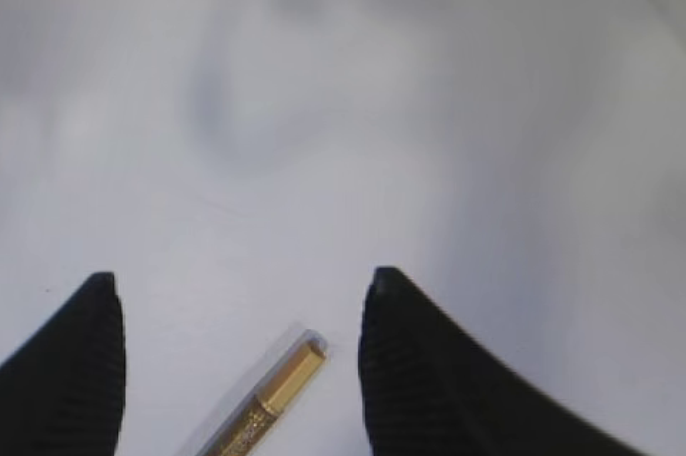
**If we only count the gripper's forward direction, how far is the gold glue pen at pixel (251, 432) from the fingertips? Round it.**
Around 12 centimeters forward.

